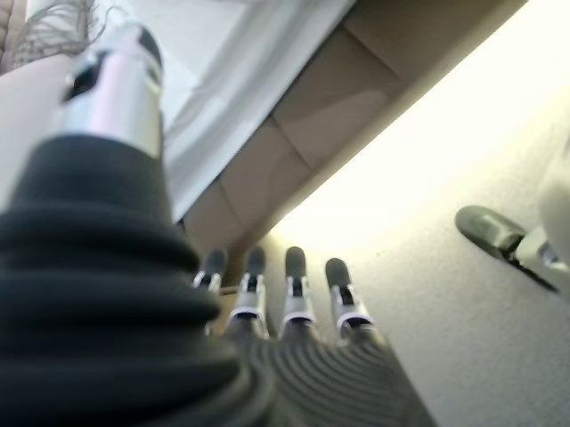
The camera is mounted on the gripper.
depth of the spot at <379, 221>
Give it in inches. 25.1 inches
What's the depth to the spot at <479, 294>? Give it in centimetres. 53.8 centimetres
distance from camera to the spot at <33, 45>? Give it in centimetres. 94.3 centimetres
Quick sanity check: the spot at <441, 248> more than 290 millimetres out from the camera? yes
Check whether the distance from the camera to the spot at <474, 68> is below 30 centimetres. no
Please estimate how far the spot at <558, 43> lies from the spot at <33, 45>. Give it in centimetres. 137.8 centimetres
